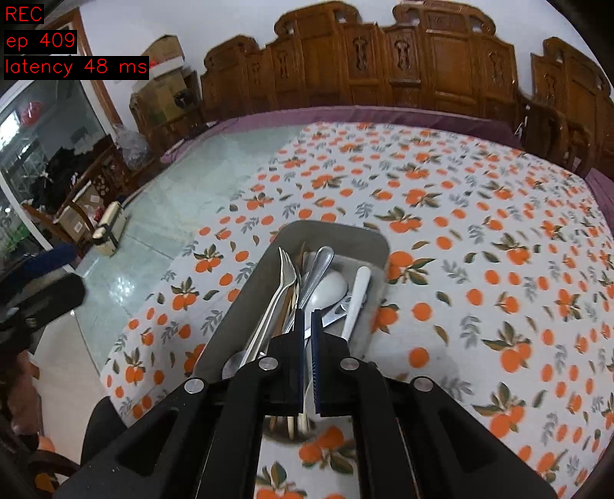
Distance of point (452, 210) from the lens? About 29.3 centimetres.
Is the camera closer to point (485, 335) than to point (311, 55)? Yes.
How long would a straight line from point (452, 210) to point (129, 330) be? About 52.8 centimetres.
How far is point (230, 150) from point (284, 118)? About 61.6 centimetres.
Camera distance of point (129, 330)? About 28.6 centimetres.
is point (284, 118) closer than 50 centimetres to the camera No.
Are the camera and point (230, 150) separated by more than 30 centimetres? Yes.
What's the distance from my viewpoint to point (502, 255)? About 22.6 centimetres.
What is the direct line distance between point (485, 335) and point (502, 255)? About 11.9 centimetres.
